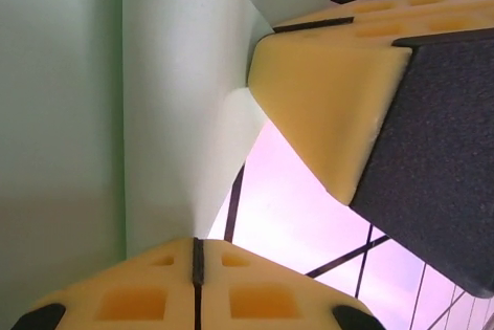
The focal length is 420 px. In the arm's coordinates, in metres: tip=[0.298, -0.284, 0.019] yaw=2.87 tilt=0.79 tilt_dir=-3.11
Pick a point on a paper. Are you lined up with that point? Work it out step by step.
Paper: pixel (18, 64)
Spot straight below the gripper: (168, 240)
Offset right in the image ≈ -0.032 m
Offset up in the image ≈ 0.046 m
Image right, in the arm's axes = (cos(yaw), sin(yaw)) = (cos(2.87), sin(2.87)) = (-0.963, 0.268)
Image up, in the arm's axes = (-sin(yaw), cos(yaw)) = (-0.268, -0.963)
Move = offset right * image right + offset up * image up = -0.032 * (-0.963, 0.268) + 0.046 * (-0.268, -0.963) = (0.018, -0.053) m
Target = tip + move = (0.298, -0.284) + (0.018, -0.053) = (0.316, -0.337) m
Distance to move = sqrt(0.018^2 + (-0.053)^2) = 0.056 m
Lined up (within 0.02 m)? 0.056 >= 0.02, so no
